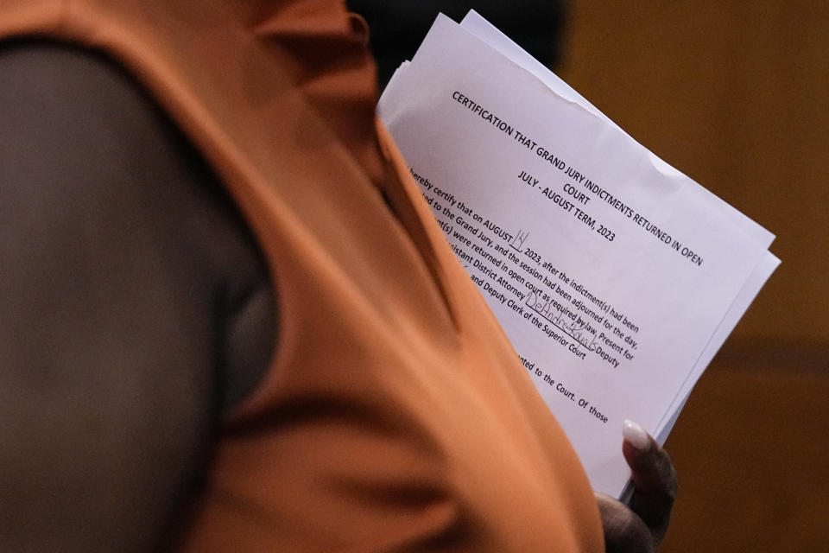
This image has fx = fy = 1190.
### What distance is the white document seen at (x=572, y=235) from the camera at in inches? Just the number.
24.8

